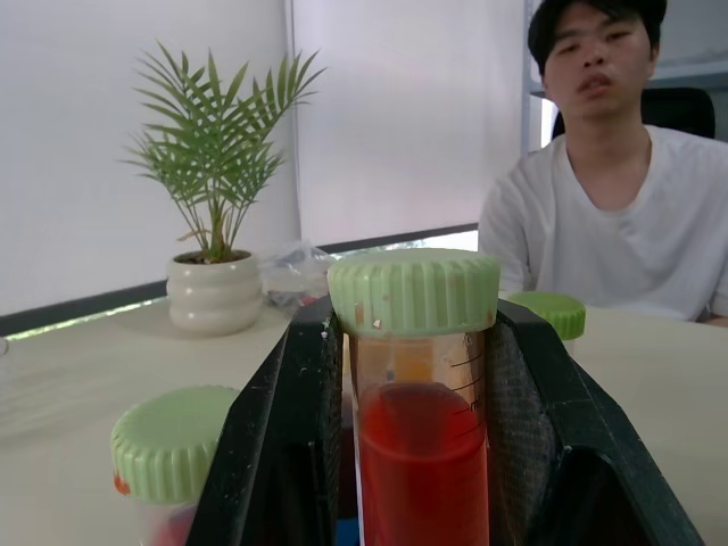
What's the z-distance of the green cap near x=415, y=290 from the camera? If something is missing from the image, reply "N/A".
about 0.07 meters
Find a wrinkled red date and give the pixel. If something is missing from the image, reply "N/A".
N/A
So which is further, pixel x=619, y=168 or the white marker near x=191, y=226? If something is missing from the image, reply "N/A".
N/A
